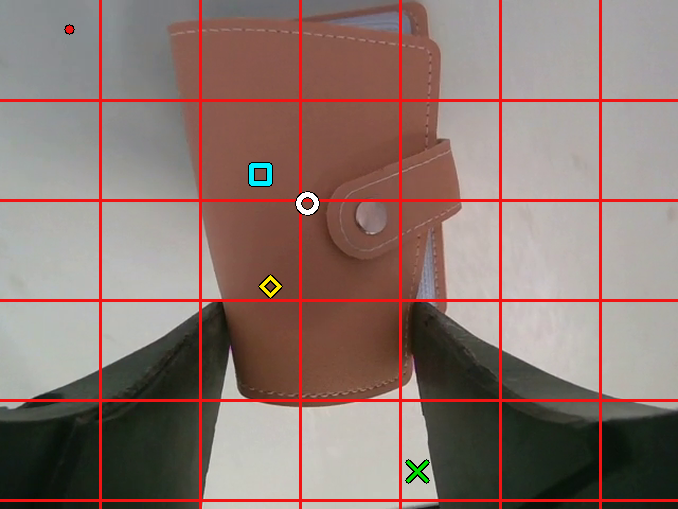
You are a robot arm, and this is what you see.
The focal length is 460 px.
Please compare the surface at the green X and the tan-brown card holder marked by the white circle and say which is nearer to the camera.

the tan-brown card holder marked by the white circle

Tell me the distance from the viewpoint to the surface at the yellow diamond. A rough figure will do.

12 centimetres

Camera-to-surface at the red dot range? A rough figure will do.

13 centimetres

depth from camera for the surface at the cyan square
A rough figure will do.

11 centimetres

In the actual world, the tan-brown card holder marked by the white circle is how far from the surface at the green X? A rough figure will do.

27 centimetres

